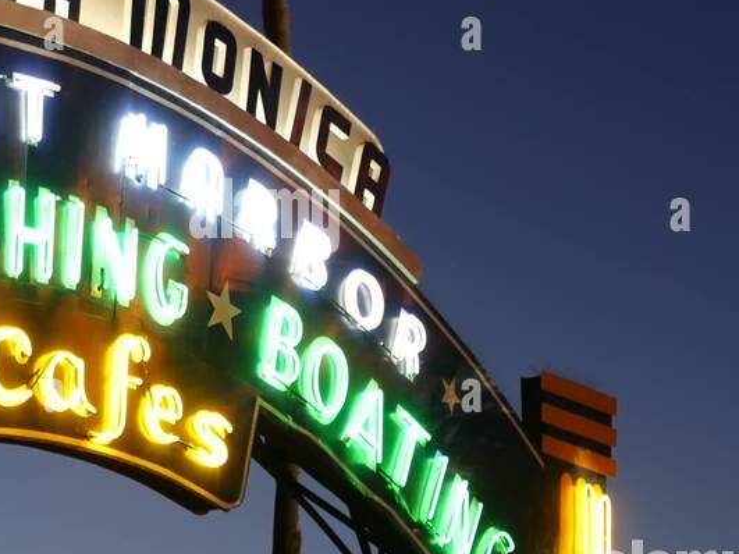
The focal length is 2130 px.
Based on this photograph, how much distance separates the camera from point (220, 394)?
1754 cm

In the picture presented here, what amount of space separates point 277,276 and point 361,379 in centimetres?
139

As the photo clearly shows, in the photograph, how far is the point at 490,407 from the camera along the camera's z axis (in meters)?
21.1

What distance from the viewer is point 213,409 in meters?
17.4

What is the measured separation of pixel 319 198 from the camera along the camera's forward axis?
19.3m

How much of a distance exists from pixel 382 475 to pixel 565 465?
3.66 meters

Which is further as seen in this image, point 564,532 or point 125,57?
point 564,532

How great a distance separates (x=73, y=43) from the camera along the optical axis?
658 inches

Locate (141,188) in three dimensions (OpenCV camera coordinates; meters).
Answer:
(-1.83, -0.71, 17.07)

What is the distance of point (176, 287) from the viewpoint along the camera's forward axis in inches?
683

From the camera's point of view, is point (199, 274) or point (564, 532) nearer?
point (199, 274)

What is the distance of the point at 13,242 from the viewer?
621 inches

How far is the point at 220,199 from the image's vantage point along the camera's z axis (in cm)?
1796

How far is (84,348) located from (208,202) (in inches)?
81.2

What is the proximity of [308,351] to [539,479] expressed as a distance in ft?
13.3

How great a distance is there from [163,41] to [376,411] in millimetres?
3918

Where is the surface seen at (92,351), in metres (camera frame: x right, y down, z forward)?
(-2.14, 0.58, 16.41)

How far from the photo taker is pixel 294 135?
1934 cm

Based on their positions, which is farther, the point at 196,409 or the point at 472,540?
the point at 472,540

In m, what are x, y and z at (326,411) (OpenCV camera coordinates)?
(-0.38, 1.18, 18.67)

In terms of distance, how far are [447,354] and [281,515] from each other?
5.88 meters
